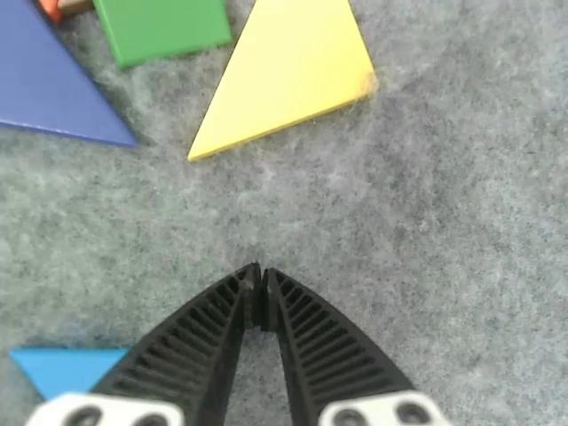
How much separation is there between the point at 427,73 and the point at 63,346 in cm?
15.3

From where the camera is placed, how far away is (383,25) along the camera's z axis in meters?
0.146

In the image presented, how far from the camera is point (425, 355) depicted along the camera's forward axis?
5.94 inches

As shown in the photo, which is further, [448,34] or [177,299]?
[448,34]

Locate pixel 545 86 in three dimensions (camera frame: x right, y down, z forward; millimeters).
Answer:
(108, -50, 164)

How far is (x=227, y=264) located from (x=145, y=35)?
0.246ft

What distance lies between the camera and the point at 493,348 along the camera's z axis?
6.24 inches

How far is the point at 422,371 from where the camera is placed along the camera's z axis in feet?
0.494

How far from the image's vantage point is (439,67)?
0.499ft

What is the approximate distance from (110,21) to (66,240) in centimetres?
6.6

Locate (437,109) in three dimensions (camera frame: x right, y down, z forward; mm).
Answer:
(59, -37, 152)

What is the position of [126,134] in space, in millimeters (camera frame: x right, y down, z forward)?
(-45, -22, 118)

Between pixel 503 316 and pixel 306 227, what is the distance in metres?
0.089

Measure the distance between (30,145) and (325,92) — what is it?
9.4 centimetres

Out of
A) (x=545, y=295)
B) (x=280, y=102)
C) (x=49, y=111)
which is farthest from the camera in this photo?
(x=545, y=295)

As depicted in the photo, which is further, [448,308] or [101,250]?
[448,308]

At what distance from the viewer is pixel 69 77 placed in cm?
11.3

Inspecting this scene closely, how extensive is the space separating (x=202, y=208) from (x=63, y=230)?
0.041 meters

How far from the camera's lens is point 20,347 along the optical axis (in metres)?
0.117

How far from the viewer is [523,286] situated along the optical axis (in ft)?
0.531

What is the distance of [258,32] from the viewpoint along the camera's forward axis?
0.439 feet

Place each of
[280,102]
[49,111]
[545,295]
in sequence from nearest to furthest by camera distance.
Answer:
[49,111], [280,102], [545,295]
